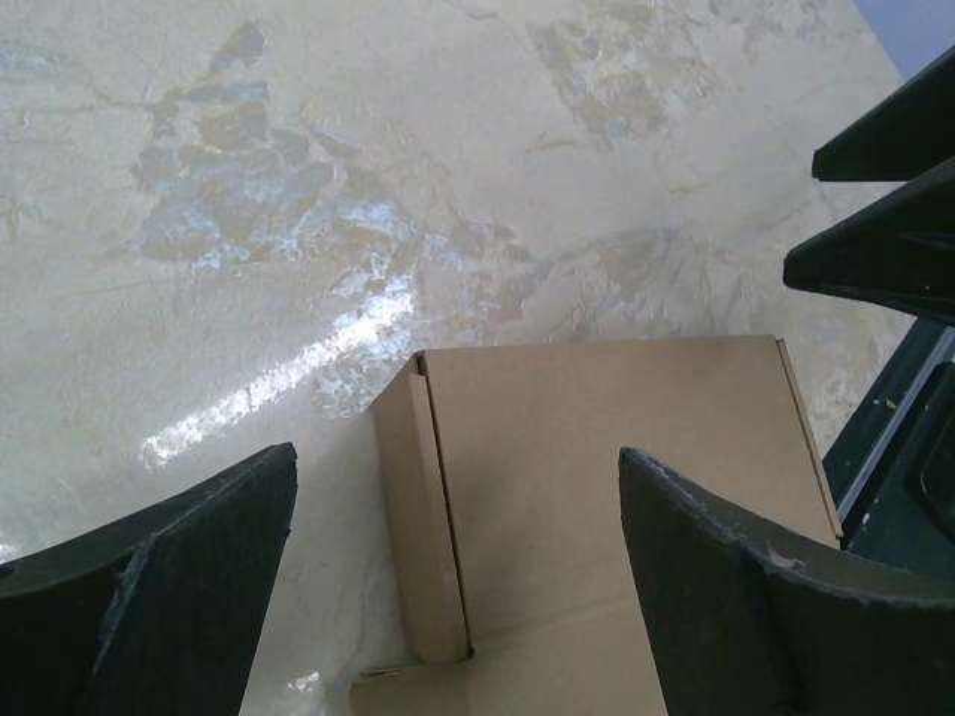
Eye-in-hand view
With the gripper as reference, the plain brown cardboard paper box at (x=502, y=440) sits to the right.
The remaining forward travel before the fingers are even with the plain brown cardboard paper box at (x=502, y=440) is 1.0 inches.
